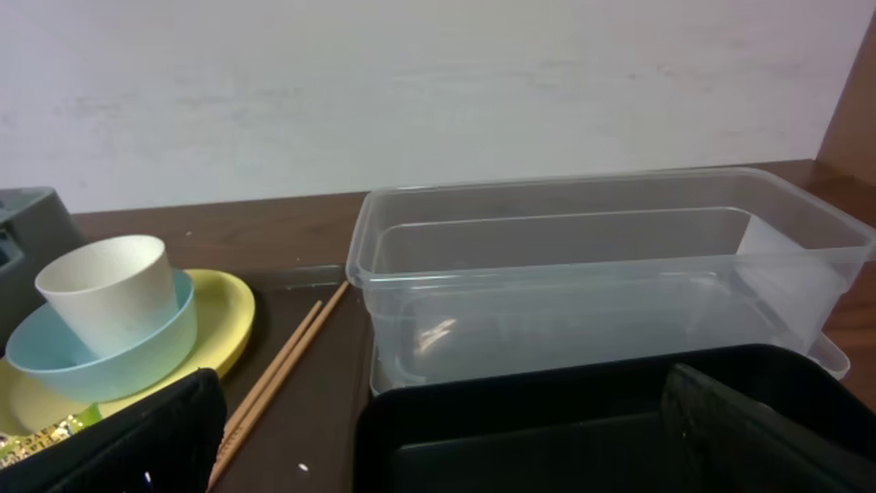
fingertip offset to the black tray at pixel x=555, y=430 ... 7.2 centimetres to the right; 14.1 centimetres down; 12.5 centimetres forward
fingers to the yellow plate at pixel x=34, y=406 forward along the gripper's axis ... 16.2 centimetres
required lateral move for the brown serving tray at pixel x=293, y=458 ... left
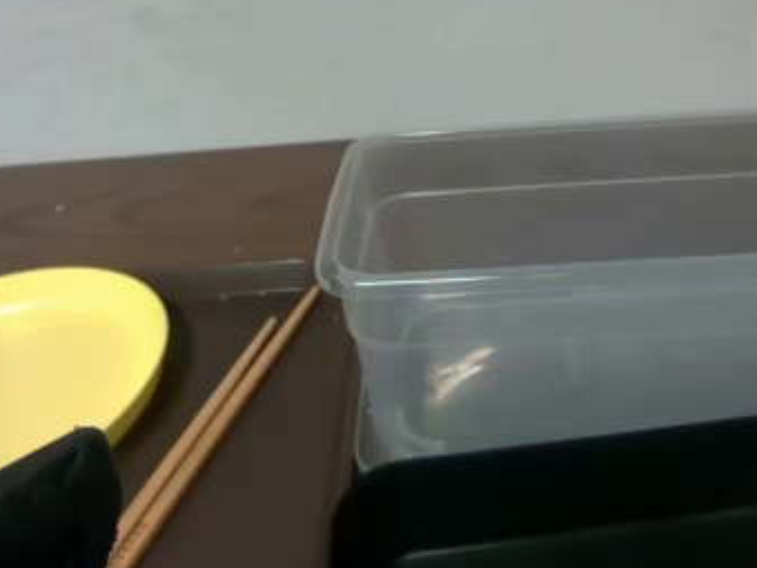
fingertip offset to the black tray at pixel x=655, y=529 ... 7.2 centimetres to the right; 14.1 centimetres down; 12.5 centimetres forward
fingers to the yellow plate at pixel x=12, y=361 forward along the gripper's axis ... 24.7 centimetres
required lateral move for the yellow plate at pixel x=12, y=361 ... left
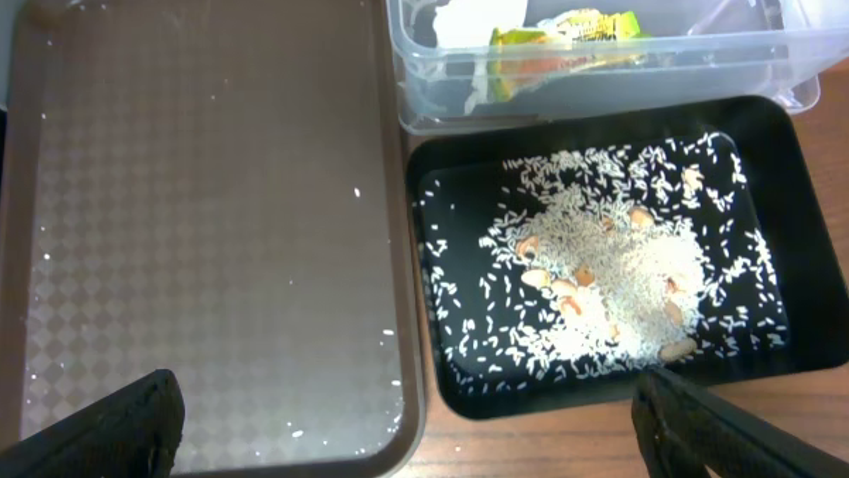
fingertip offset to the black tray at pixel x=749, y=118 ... 25.4 centimetres to the right; 1.5 centimetres up; 26.9 centimetres forward
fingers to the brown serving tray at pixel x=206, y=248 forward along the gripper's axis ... 23.6 centimetres
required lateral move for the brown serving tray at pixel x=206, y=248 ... left
